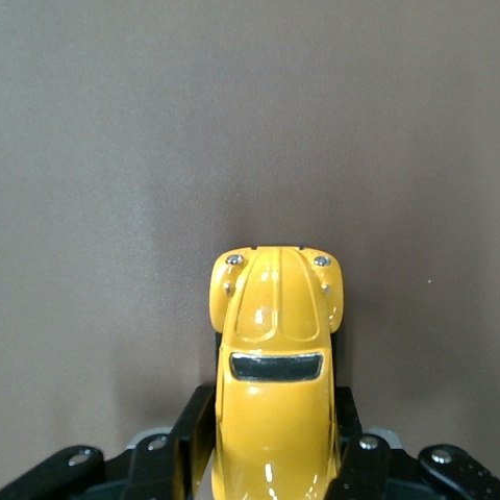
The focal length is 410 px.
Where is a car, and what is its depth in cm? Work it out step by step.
Position in the image: (276, 366)
Edges: (217, 372), (332, 372)
Size in pixels = 332 - 217 = 115 px
Actual size ≈ 3.6 cm
Depth = focal length × actual size / size in pixels = 410 × 3.6 / 115 = 12.8 cm
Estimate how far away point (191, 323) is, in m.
0.16
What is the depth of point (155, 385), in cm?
15.5
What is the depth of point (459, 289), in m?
0.17
